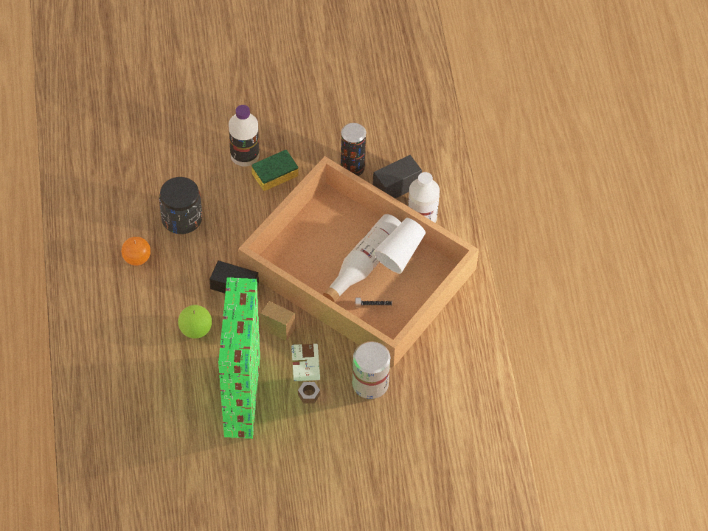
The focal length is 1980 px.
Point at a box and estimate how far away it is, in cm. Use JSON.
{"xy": [397, 176], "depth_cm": 422.6}
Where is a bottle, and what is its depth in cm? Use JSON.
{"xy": [361, 257], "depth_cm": 410.8}
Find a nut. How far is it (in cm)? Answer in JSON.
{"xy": [308, 387], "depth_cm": 399.5}
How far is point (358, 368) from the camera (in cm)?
391.1
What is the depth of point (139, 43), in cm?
449.3
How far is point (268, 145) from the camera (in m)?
4.34
